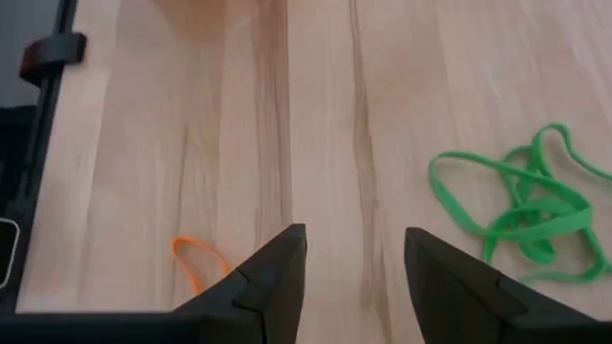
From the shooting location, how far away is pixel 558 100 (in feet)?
0.582

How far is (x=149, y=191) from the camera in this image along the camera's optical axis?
0.230m

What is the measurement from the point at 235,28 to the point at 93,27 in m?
0.128

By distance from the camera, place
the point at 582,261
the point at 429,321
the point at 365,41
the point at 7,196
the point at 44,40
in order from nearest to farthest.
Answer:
the point at 429,321 < the point at 582,261 < the point at 365,41 < the point at 7,196 < the point at 44,40

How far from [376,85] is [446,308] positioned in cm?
15.5

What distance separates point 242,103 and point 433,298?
180 millimetres

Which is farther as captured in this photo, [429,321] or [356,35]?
[356,35]

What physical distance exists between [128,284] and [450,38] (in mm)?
237

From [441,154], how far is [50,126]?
275mm

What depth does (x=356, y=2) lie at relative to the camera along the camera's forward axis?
0.231 metres

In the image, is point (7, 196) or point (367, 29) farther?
point (7, 196)

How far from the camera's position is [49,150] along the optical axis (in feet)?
0.871

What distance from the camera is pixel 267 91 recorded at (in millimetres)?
229

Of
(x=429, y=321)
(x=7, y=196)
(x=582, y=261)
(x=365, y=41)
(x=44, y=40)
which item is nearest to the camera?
(x=429, y=321)

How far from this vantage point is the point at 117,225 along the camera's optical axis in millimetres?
229

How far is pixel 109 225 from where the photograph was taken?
23.1cm

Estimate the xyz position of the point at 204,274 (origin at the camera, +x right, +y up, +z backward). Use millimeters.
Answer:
(-56, -57, -202)

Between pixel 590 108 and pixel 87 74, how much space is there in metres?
0.328

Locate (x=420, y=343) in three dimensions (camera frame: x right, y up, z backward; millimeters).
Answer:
(53, -79, -162)

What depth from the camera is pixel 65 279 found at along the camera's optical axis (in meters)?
0.227

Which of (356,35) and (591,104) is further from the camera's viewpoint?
(356,35)

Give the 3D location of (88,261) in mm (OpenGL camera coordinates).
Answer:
(-134, -55, -227)

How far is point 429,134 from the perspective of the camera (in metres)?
0.191
